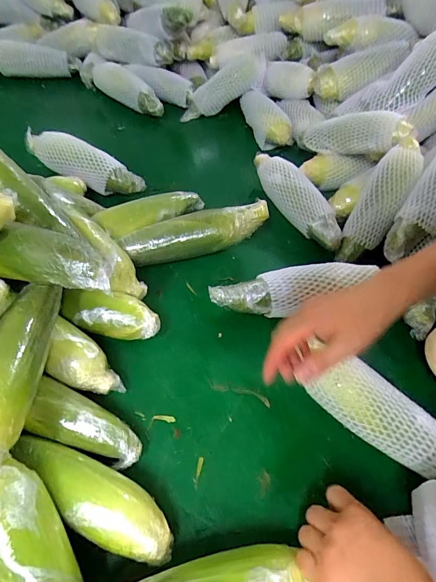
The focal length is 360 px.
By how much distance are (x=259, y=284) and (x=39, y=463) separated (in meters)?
0.342

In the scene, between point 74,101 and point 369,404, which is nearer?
point 369,404

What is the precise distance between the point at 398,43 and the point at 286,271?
629mm

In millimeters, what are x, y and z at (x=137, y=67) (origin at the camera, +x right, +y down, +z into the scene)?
(-207, -572, 912)

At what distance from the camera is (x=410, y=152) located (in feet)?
1.957

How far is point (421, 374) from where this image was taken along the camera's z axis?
19.73 inches

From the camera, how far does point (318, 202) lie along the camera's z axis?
2.048 feet

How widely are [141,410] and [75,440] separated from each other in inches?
3.32

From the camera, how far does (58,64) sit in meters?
0.968

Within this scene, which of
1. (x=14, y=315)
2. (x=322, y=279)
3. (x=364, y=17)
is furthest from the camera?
(x=364, y=17)

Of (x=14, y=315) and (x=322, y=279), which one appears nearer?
(x=14, y=315)

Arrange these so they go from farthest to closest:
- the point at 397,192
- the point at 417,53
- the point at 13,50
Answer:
the point at 13,50
the point at 417,53
the point at 397,192

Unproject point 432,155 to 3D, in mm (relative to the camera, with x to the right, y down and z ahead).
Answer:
(361, -228, 599)

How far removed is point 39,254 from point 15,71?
35.45 inches

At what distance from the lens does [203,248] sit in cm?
59.5

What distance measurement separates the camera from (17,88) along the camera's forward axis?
0.966 meters

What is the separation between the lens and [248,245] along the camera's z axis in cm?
64.0

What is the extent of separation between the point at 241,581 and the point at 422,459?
22.8 cm

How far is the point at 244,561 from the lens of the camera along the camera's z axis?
12.94 inches

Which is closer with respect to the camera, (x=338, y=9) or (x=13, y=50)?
(x=338, y=9)

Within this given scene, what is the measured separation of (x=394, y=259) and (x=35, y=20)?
121.5 centimetres

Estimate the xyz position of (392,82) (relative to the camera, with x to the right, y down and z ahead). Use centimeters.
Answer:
(34.3, -41.0, 70.0)

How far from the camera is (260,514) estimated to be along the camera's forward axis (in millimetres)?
397
